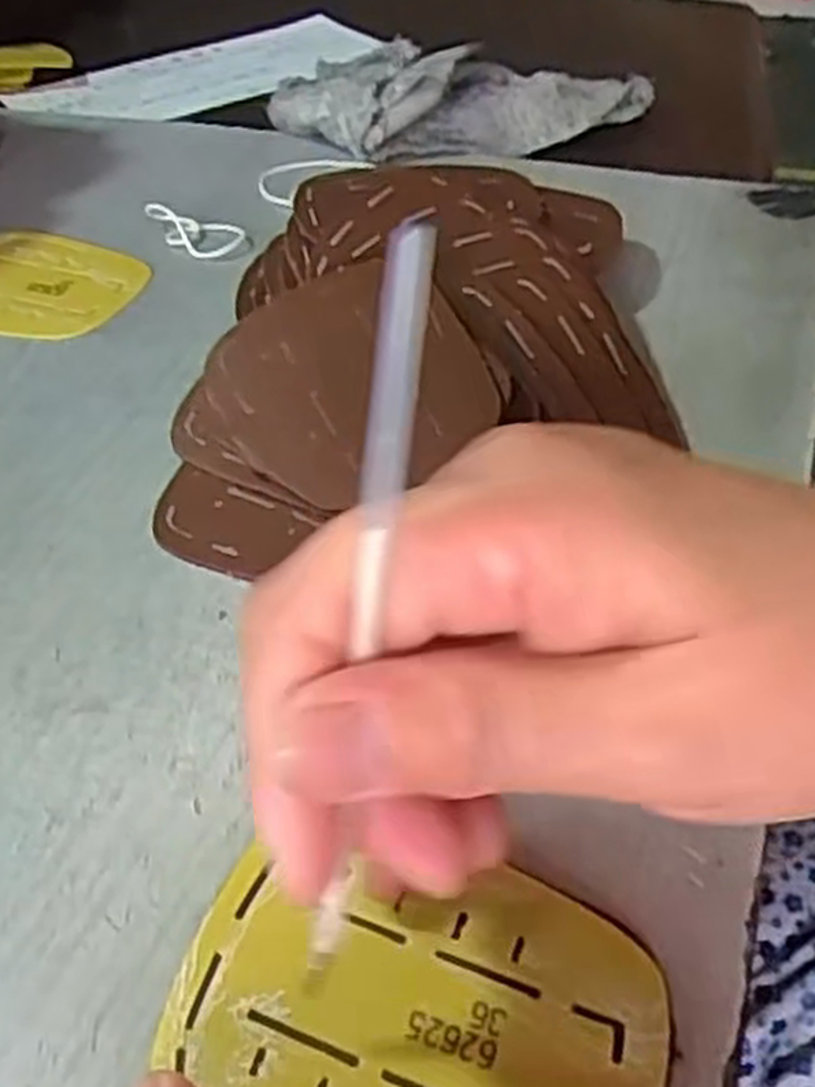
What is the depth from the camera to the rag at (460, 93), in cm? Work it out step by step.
Edges: (267, 105), (654, 90)
True size across the line of sight ~ 17.7 cm
Size in pixels = sqrt((654 - 267)**2 + (105 - 90)**2) = 387 px
Focal length ~ 1100 px
Depth = focal length * true size / size in pixels = 1100 * 17.7 / 387 = 50.3 cm
